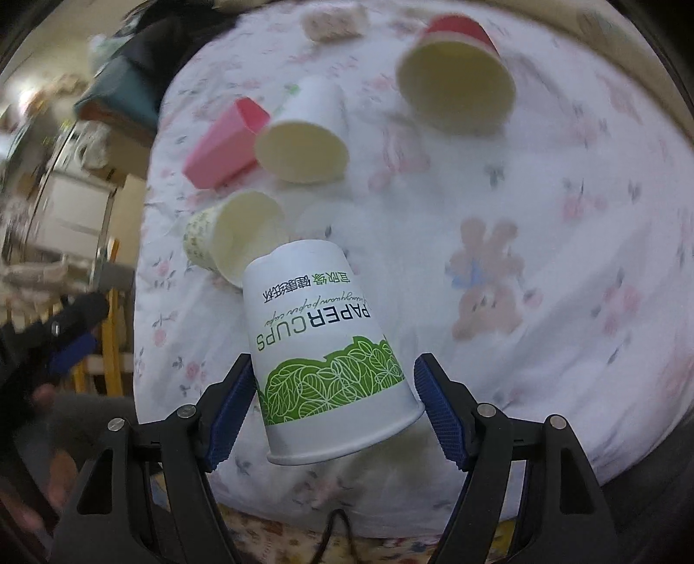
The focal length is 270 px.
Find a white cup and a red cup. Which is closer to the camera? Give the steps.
White cup: at (333, 388), depth ≈ 7.9 cm
Red cup: at (454, 77), depth ≈ 12.3 cm
Compare the depths: 7.9 < 12.3
Closer: white cup
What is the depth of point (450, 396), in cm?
7.9
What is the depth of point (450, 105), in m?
0.148
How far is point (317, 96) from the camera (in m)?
0.163
